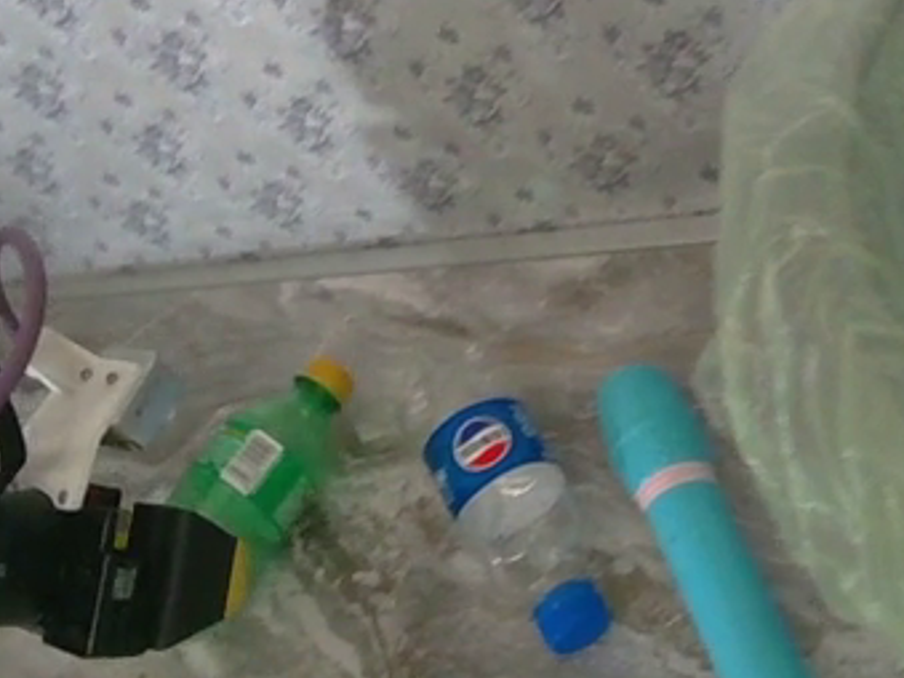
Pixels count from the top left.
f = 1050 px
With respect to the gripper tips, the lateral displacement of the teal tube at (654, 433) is 10 cm to the right.
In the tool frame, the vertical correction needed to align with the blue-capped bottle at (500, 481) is 25 cm down.
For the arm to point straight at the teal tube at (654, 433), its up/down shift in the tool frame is 23 cm down.
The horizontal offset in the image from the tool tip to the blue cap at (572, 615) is 6 cm to the right.
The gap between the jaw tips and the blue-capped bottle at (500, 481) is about 39 cm.
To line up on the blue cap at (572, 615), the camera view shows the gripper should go down.
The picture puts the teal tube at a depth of 47 cm.
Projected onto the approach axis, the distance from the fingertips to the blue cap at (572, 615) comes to 26 cm.
